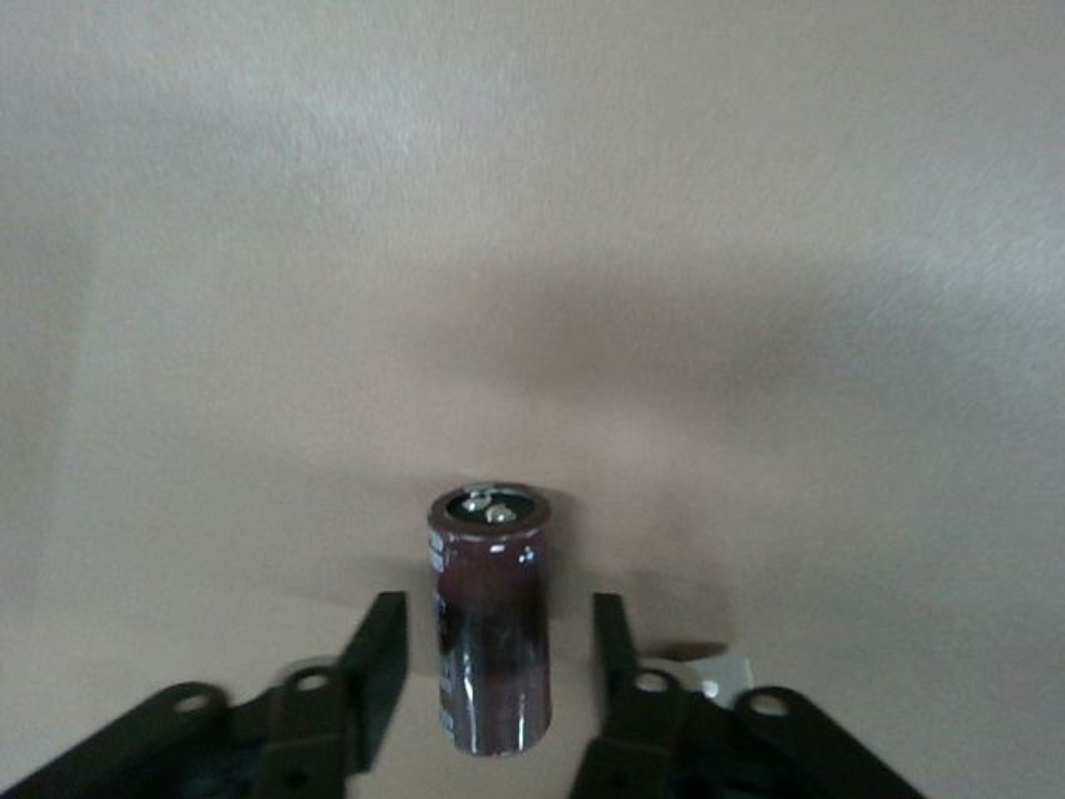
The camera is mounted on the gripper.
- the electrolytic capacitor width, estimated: 1.0 in
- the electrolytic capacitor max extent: 2.6 in
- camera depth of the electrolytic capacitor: 5.8 in
